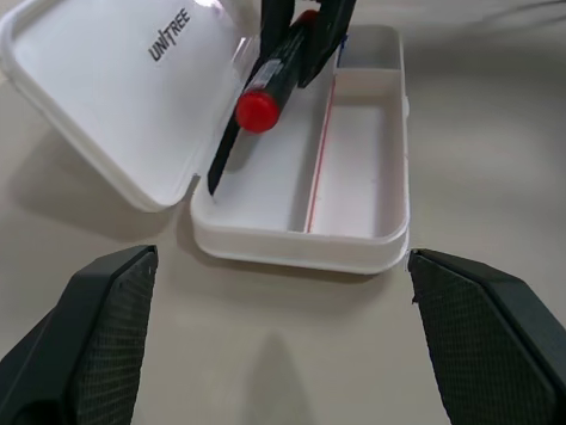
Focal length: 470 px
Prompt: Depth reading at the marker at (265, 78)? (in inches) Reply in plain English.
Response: Somewhere near 8.4 in.

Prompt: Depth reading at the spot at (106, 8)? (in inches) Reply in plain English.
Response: Looks like 7.6 in.

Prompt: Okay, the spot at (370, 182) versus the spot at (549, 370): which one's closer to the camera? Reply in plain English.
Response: Closer: the spot at (549, 370)

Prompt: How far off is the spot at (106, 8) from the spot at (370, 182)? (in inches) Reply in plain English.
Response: Straight line: 5.3 in.

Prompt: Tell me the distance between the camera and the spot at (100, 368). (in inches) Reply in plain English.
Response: Maybe 2.6 in.

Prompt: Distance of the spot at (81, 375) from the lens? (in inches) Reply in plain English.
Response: The spot at (81, 375) sits about 2.3 in away.

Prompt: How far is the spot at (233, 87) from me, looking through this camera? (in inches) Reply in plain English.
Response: The depth is 10.1 in.

